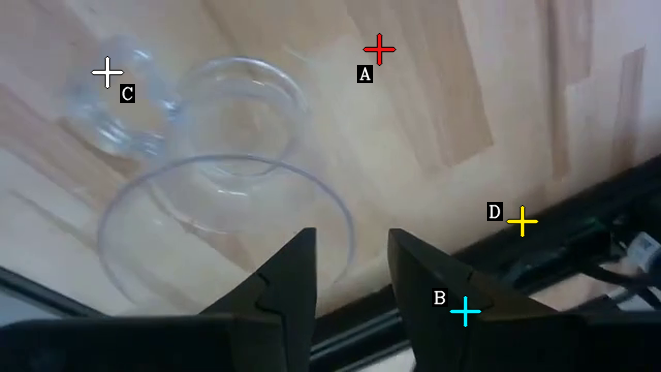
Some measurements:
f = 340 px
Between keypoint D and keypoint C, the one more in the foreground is keypoint C.
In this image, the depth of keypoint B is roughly 6.2 centimeters.
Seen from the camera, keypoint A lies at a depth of 15.3 centimeters.
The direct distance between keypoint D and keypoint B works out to 22.0 centimeters.
